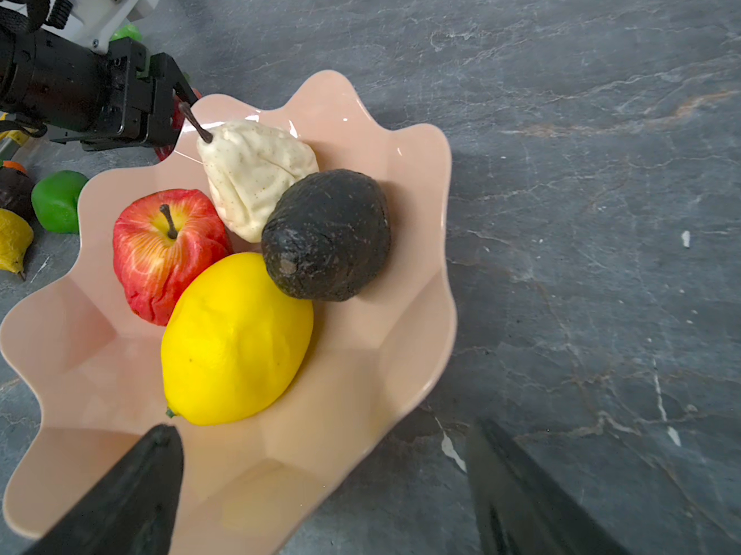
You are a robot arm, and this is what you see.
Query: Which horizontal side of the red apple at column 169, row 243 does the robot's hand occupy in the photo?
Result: right
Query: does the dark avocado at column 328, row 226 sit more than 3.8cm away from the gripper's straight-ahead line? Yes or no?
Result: no
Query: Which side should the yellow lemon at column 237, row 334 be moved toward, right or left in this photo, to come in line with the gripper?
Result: right
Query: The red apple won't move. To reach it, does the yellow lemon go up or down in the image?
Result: up
